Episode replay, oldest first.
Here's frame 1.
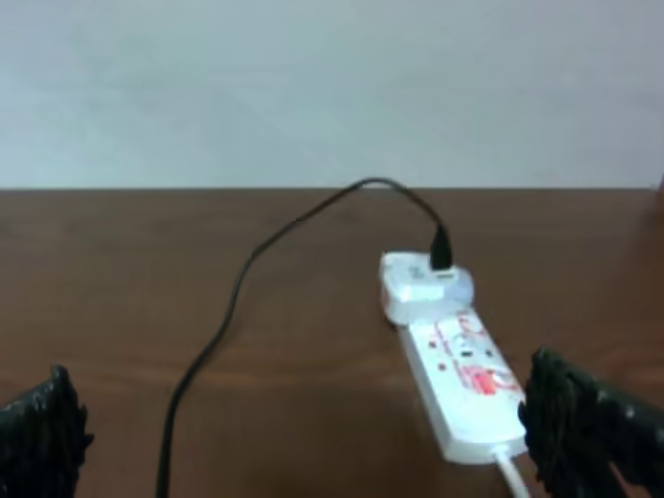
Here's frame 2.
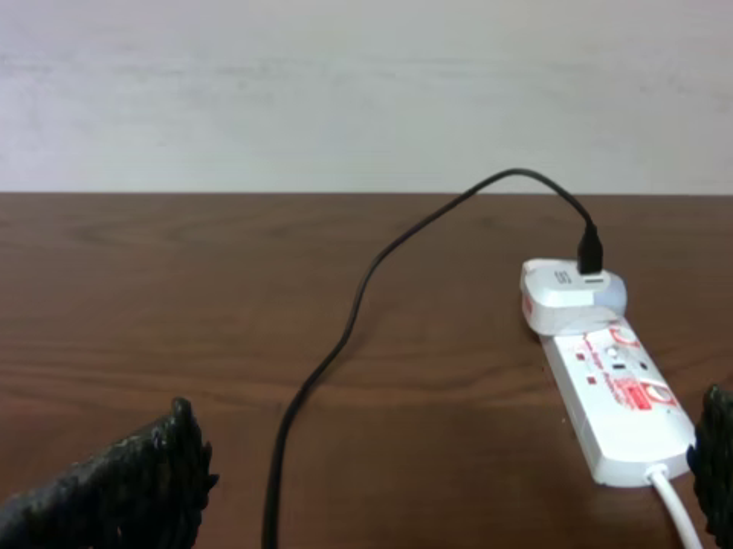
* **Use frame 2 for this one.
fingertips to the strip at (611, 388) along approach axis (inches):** 7
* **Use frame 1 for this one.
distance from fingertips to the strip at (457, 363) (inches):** 10
